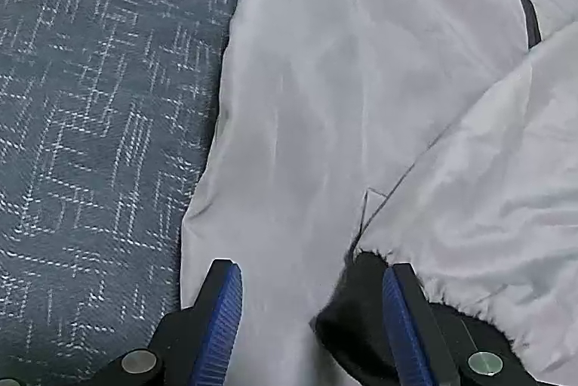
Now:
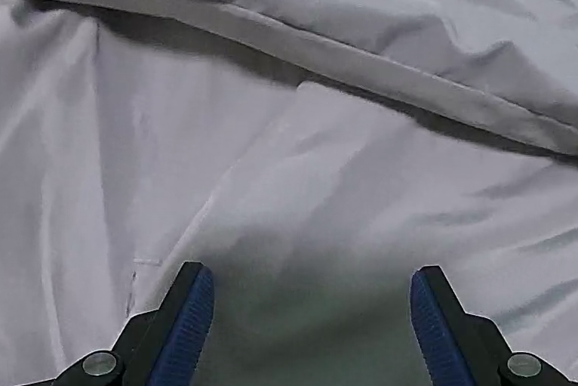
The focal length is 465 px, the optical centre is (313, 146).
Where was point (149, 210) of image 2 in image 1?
[419, 155]
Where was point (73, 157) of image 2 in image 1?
[377, 113]
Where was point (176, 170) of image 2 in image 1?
[428, 138]
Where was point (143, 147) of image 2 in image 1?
[411, 121]
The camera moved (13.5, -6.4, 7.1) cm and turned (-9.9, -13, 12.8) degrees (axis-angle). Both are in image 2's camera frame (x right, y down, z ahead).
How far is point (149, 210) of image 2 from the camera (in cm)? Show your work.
Same point in image 1: (419, 155)
Lens distortion: too large to triangulate
Depth ≈ 11.9 cm
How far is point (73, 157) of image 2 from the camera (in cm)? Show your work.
Same point in image 1: (377, 113)
Lens distortion: too large to triangulate
Depth ≈ 12.0 cm
